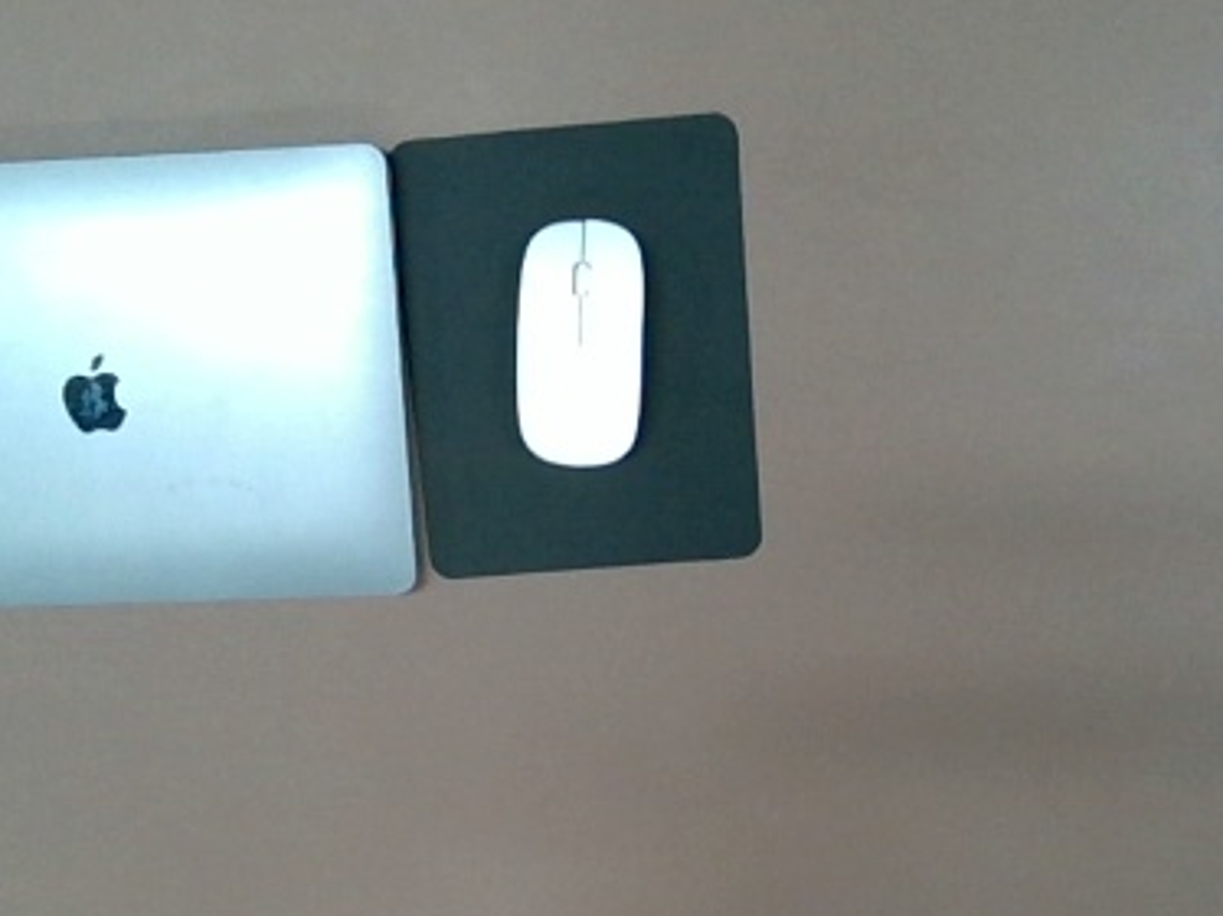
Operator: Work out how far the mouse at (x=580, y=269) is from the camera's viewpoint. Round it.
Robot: 58cm.
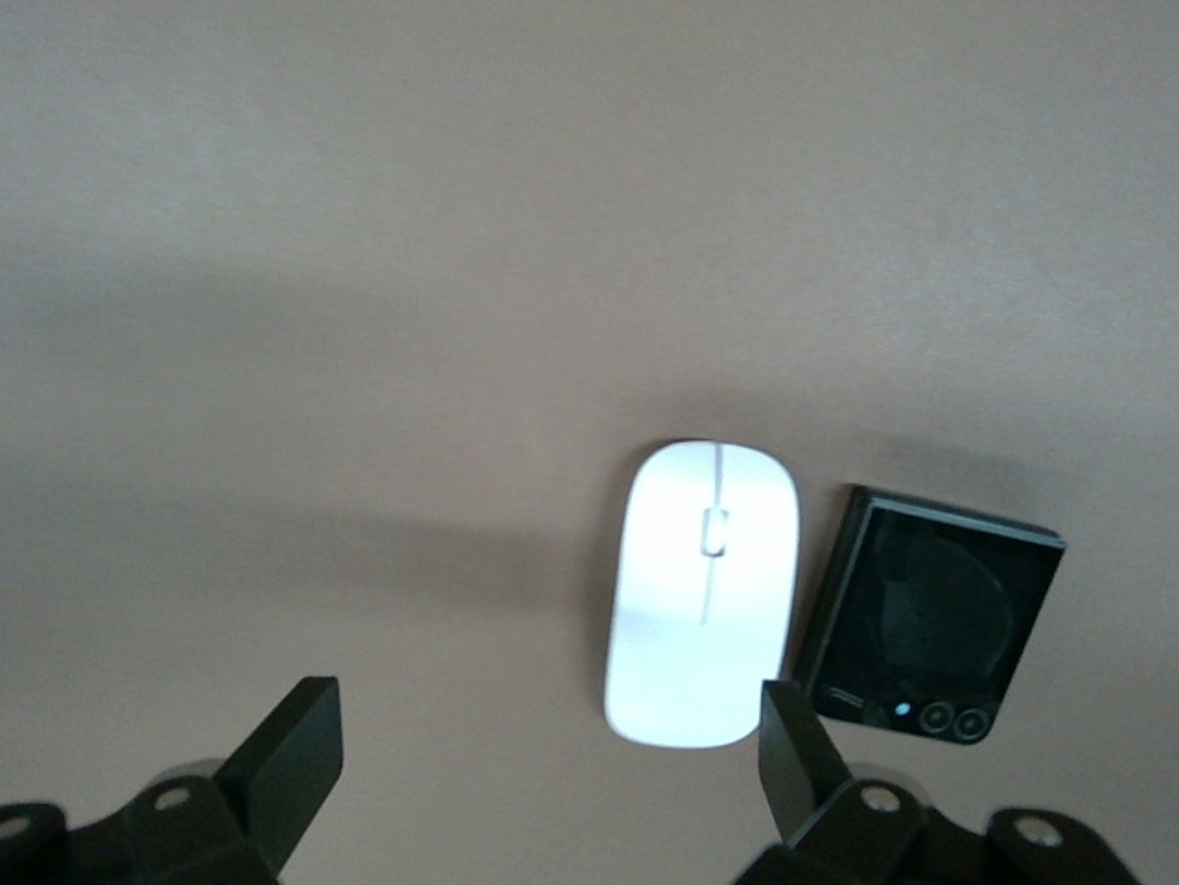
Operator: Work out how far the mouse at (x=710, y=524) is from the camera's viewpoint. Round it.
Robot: 23cm.
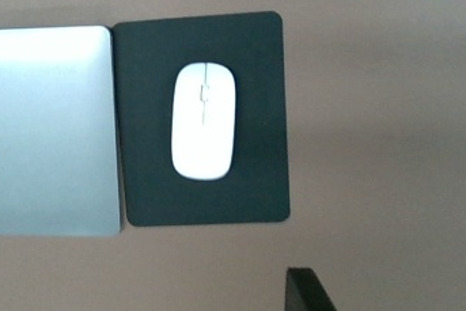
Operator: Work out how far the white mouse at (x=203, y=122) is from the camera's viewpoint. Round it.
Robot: 50cm.
